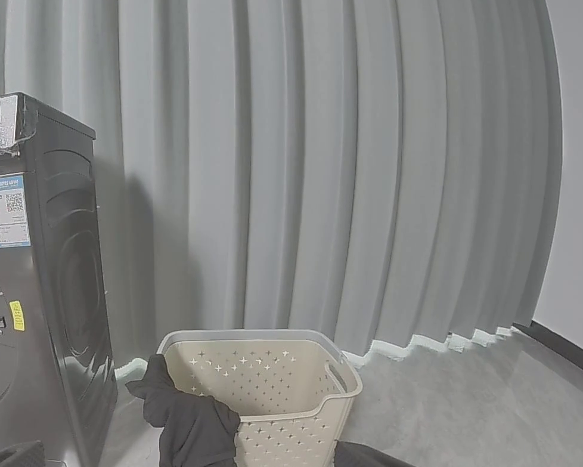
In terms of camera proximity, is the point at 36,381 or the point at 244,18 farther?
the point at 244,18

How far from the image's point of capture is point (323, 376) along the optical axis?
0.69m

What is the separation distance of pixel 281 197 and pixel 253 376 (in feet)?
1.93

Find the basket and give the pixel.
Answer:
[291,405]

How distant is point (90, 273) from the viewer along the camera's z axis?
24.81 inches

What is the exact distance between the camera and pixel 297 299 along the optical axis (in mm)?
1183

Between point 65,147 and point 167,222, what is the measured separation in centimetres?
47.2

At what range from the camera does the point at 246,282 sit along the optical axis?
1.11 metres

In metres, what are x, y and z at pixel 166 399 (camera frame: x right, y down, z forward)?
(-0.179, 0.253, 0.400)

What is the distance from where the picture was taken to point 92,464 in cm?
47.8

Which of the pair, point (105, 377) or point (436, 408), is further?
point (436, 408)

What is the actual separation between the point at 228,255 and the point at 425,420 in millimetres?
874

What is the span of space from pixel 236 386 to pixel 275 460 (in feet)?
0.81

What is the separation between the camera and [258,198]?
1070 millimetres

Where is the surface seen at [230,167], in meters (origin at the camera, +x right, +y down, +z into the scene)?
(-0.186, -0.212, 0.983)

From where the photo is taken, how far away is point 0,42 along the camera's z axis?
2.207 feet

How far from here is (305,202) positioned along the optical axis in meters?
1.15

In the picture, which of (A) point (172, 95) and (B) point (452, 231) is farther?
(B) point (452, 231)
